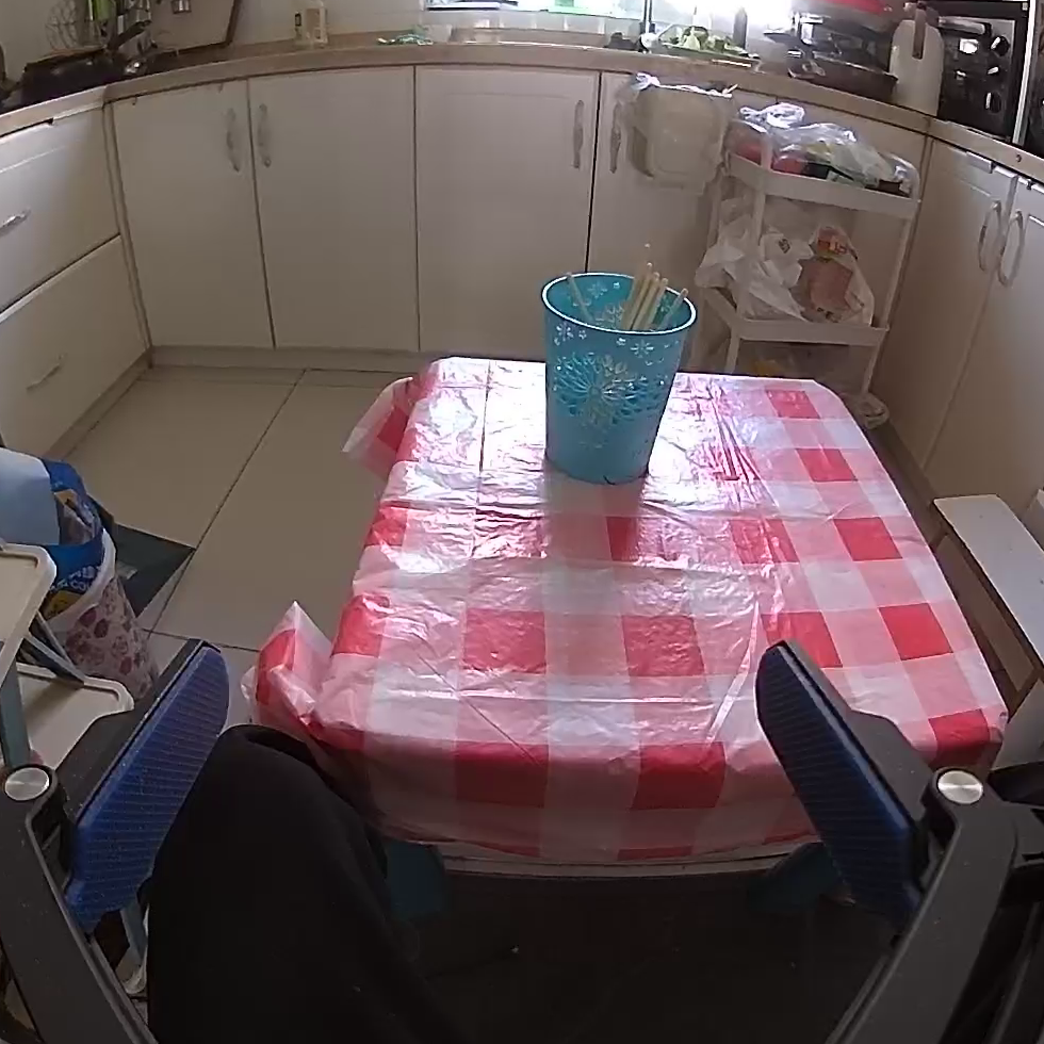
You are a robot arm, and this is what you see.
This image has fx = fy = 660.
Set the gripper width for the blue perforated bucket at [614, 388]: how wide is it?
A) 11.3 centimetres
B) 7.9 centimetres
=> A
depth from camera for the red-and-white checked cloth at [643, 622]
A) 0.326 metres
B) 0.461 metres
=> B
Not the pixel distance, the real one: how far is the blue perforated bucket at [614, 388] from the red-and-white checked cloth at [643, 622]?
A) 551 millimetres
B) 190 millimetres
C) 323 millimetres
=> B
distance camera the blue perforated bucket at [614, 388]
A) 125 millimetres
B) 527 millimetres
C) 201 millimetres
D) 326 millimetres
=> B
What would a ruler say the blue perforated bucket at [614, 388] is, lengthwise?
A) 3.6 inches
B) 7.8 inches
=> B
